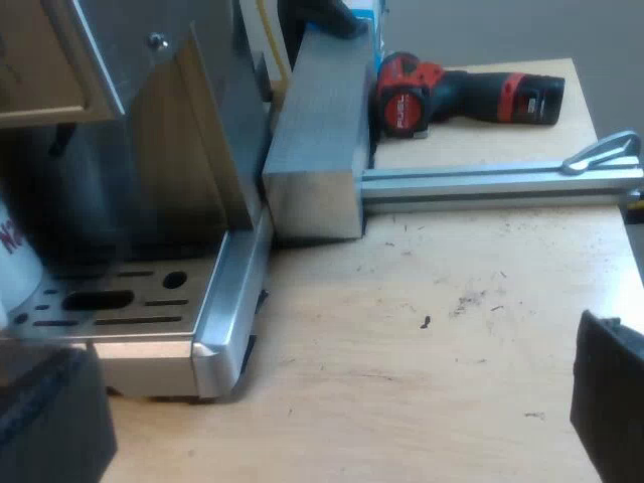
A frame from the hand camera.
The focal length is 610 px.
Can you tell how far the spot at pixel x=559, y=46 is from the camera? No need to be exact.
118cm
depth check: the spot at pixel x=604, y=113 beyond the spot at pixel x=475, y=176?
yes
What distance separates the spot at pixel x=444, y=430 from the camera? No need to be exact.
41cm
